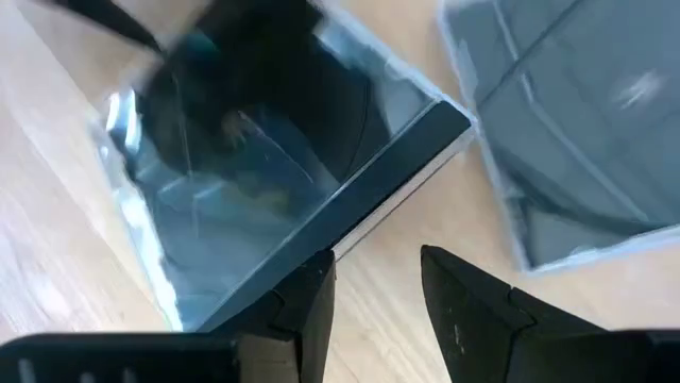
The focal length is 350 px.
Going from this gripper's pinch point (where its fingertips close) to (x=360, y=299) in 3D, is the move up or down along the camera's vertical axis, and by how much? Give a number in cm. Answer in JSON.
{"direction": "down", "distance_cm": 3.6}

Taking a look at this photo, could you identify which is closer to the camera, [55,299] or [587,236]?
[587,236]

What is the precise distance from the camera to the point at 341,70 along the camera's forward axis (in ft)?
0.525

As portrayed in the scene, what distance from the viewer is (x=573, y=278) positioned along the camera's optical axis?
160mm

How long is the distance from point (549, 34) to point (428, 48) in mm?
55

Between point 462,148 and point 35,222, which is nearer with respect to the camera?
point 462,148

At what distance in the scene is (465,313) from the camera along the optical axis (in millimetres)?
75

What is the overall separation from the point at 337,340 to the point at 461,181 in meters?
0.106

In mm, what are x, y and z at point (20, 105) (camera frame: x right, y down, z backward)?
(-208, -57, -220)

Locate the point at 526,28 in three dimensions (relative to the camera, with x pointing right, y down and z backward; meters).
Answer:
(0.086, -0.078, -0.160)

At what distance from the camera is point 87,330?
8.54 inches

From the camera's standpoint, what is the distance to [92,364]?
0.117 ft

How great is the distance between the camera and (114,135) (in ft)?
0.647

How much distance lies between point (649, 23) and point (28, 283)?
0.375 meters

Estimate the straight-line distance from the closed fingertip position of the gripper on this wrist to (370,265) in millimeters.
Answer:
72

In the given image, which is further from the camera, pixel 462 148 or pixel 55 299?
pixel 55 299

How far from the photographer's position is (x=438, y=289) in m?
0.090

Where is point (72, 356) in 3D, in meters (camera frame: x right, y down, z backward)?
(-0.028, 0.017, -0.035)

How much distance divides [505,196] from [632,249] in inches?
2.34

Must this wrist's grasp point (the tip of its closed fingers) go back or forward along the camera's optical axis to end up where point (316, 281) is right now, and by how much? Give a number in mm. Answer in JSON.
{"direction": "back", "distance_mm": 30}

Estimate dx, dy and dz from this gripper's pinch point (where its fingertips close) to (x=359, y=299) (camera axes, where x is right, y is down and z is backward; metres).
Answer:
(-0.001, 0.036, -0.072)

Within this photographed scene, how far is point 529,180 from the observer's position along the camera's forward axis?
162 mm

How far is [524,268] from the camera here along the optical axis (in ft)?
0.539

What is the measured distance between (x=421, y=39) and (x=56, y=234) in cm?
25.1
